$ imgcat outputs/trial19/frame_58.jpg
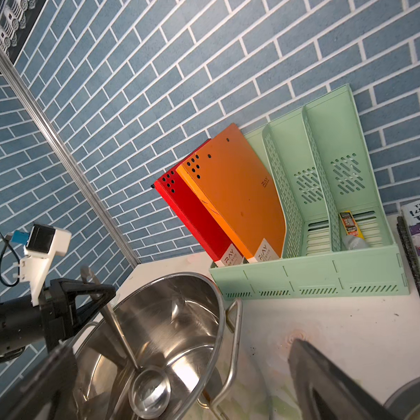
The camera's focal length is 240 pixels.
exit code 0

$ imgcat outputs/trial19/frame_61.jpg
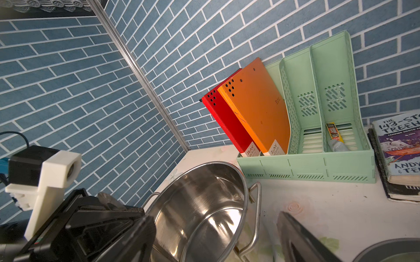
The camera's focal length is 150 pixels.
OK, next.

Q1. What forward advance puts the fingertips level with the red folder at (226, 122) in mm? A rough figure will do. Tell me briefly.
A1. Estimated 351 mm.

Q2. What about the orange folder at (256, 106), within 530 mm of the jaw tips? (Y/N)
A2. Y

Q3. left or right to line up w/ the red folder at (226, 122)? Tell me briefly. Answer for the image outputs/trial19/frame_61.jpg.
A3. Easy: right.

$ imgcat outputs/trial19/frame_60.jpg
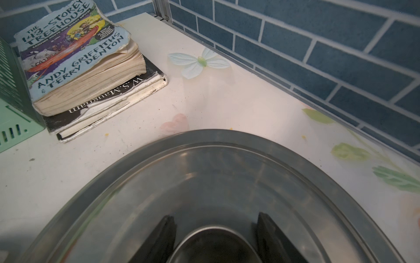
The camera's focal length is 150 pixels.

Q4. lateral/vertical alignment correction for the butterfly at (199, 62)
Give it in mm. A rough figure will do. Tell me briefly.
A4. 25 mm left and 81 mm up.

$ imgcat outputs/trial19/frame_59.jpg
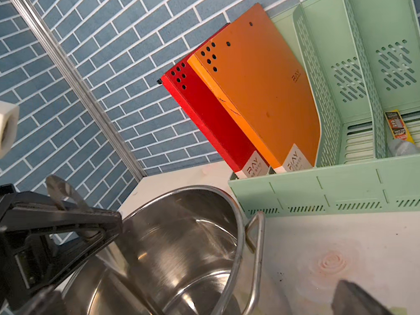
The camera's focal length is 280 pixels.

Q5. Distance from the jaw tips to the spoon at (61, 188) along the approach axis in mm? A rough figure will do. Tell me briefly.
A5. 118 mm.

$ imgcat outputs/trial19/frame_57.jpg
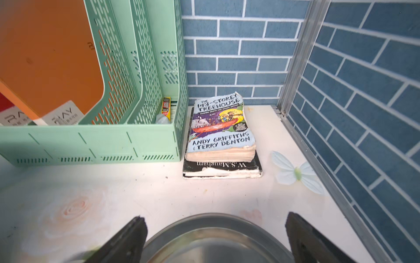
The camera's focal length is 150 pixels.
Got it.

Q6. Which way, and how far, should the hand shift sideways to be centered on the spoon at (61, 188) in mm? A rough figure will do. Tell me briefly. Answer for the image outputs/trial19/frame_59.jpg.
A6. About 104 mm left, I think.

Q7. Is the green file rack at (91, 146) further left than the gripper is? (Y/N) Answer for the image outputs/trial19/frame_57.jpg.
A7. Y

